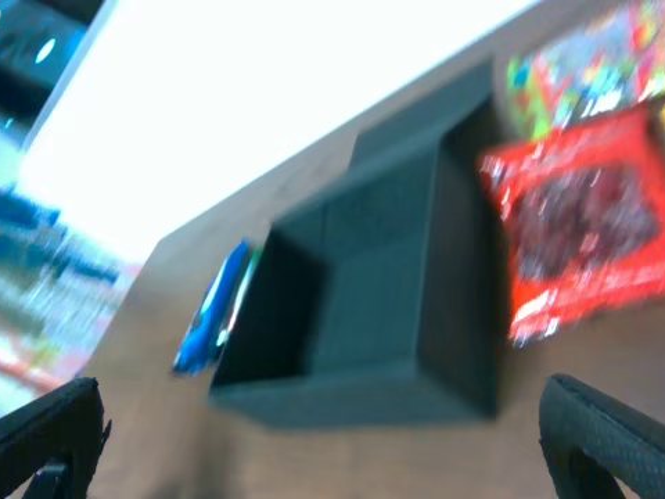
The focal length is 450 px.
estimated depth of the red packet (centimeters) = 24.1
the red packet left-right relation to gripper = right
